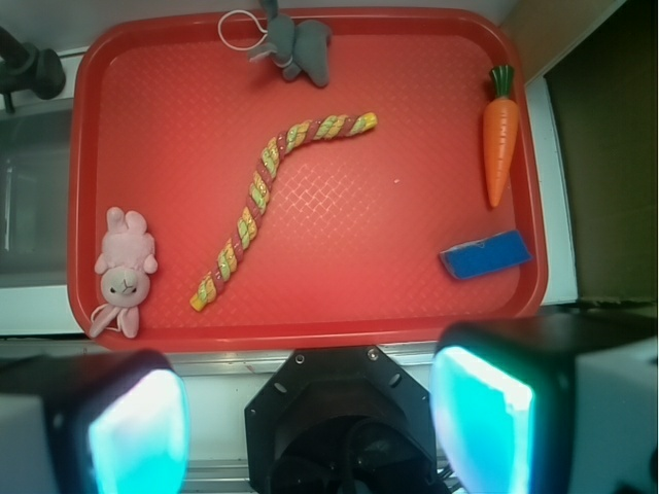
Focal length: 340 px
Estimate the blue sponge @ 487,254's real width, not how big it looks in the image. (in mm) My estimate is 28 mm.
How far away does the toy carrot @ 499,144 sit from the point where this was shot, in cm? 28.2 cm from the camera.
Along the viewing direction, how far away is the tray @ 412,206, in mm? Close to 297 mm.
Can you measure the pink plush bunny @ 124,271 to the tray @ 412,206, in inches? 9.7 in
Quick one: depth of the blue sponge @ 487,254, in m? Close to 0.277 m.
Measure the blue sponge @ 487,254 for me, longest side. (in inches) Best guess, 2.8 in.
